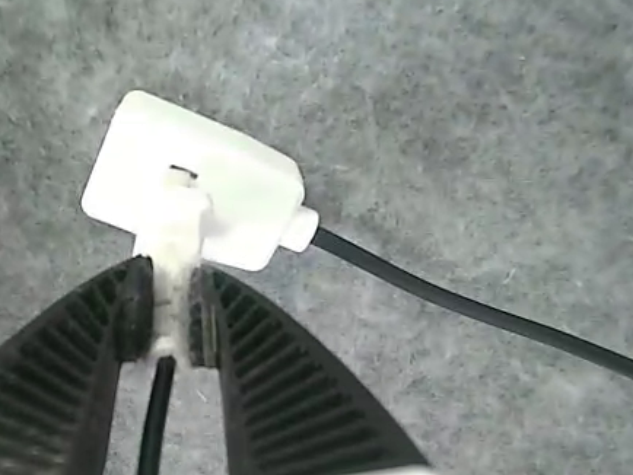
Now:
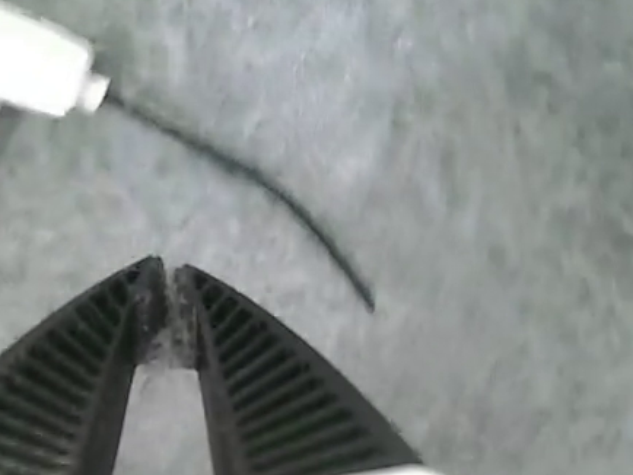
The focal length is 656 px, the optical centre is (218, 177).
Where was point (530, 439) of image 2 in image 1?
out of view
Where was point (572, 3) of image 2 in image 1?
out of view
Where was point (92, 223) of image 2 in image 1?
hidden
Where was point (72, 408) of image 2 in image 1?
on the gripper
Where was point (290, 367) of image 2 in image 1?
on the gripper
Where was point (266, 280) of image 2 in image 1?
out of view
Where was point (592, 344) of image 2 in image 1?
out of view
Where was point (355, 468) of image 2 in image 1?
on the gripper
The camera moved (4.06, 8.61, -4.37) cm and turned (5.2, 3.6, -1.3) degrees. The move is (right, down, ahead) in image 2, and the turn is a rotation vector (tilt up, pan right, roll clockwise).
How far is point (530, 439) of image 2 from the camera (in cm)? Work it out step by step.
Same point in image 1: out of view, so can't triangulate
Depth ≈ 27.9 cm
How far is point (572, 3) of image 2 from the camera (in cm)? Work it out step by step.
Same point in image 1: out of view, so can't triangulate
Depth ≈ 22.9 cm
